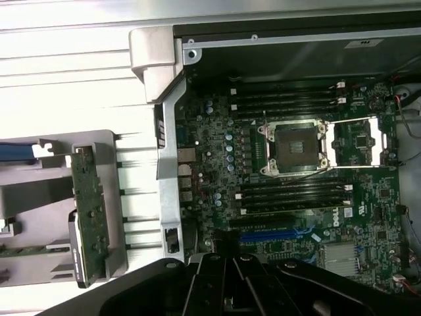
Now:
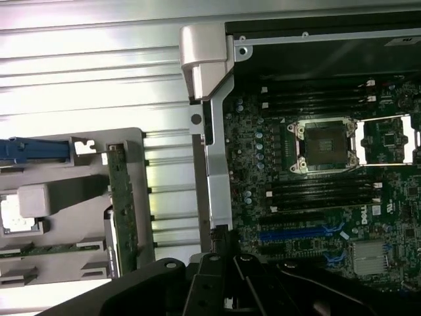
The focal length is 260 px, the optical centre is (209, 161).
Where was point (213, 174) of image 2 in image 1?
[162, 178]
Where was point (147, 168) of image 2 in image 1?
[119, 170]
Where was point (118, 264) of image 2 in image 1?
[82, 267]
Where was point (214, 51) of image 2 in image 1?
[162, 54]
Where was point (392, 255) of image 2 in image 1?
[364, 258]
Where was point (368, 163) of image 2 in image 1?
[338, 165]
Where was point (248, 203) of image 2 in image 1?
[219, 206]
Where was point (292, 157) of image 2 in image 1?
[263, 159]
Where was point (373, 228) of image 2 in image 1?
[345, 230]
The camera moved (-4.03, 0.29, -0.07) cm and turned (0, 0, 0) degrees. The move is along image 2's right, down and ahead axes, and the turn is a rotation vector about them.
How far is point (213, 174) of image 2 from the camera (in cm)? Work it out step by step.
Match in image 1: (162, 178)
Lens distortion: small
With the camera's turn undone = (162, 178) rotated by (0, 0, 0) degrees = (162, 178)
Disparity in x = 162 - 213 = -51 px
Pixels from centre = 162 - 209 = -47 px
Depth = (focal length * move right - pixels from centre * move ahead) / disparity = (260 * (-4.03) - (-47) * (-0.07)) / (-51) = (-1047.8 - 3.29) / (-51) = -1051.09 / (-51) = 20.6 cm
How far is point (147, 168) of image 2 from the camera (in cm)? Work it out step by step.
Match in image 1: (119, 170)
Lens distortion: small
With the camera's turn undone = (119, 170) rotated by (0, 0, 0) degrees = (119, 170)
Disparity in x = 119 - 147 = -28 px
Pixels from centre = 119 - 209 = -90 px
Depth = (focal length * move right - pixels from centre * move ahead) / disparity = (260 * (-4.03) - (-90) * (-0.07)) / (-28) = (-1047.8 - 6.3) / (-28) = -1054.1 / (-28) = 37.6 cm
